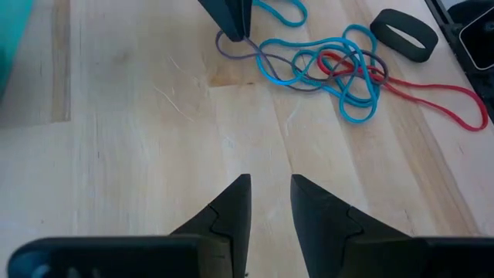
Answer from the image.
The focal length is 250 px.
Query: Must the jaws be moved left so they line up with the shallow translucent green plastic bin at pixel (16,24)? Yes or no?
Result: Yes.
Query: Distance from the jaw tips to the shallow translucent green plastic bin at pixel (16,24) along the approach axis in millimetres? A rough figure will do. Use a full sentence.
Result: Along where the gripper points, the separation between its tips and the shallow translucent green plastic bin at pixel (16,24) is 78 mm.
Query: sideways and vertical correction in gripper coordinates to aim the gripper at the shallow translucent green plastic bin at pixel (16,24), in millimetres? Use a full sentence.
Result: Move the gripper 159 mm to the left and 72 mm up.
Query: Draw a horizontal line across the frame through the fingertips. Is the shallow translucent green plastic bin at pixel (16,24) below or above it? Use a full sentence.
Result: In the frame, the shallow translucent green plastic bin at pixel (16,24) is above the fingertips.
